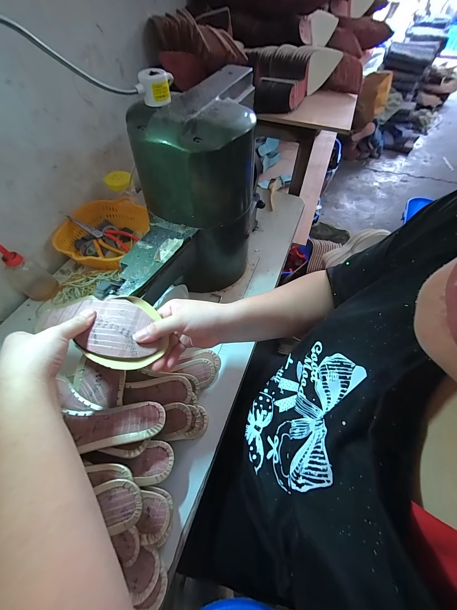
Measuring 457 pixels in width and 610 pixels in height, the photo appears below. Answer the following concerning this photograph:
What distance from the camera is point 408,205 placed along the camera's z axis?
1.637 meters

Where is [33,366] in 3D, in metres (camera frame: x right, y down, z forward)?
(-0.175, 0.055, 0.212)

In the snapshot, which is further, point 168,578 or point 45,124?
point 45,124

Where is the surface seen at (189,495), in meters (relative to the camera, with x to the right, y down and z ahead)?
(-0.060, 0.291, 0.361)

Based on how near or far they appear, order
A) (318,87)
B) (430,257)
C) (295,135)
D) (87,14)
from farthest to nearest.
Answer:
(318,87), (295,135), (87,14), (430,257)

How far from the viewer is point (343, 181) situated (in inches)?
81.67

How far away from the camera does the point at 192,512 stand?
34.8cm

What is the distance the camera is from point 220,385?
451 mm

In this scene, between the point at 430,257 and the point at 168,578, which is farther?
the point at 168,578

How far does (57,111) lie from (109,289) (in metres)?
0.456

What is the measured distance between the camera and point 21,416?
182 millimetres

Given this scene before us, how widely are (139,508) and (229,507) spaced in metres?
0.153

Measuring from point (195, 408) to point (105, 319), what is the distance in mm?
213

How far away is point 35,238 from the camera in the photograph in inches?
20.82

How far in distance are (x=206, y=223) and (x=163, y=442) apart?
35.9 centimetres

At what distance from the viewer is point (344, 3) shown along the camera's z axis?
0.952 metres

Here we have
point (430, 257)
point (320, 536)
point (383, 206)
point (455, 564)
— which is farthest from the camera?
point (383, 206)

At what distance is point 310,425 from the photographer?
228 millimetres

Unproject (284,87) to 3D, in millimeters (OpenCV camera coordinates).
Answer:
(147, -575, 626)

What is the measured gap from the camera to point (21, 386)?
0.197 metres

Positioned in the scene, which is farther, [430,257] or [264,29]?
[264,29]

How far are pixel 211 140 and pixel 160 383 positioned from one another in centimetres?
37.0

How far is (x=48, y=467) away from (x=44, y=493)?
1.6 cm
